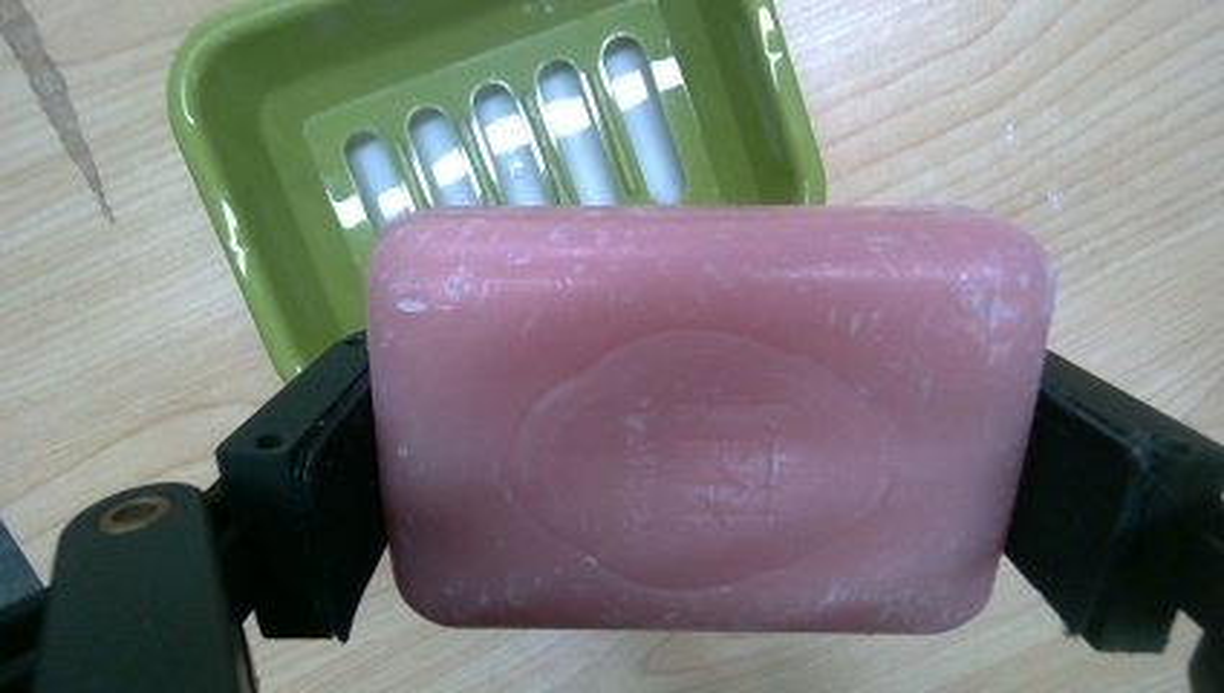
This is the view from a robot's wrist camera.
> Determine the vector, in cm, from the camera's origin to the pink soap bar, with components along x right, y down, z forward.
[0.9, 0.5, 6.6]
